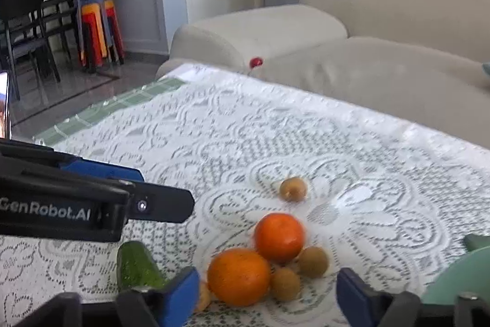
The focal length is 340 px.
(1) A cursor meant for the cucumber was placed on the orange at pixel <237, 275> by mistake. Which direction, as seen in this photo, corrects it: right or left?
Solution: Left.
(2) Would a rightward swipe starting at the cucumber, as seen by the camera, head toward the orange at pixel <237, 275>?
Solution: Yes.
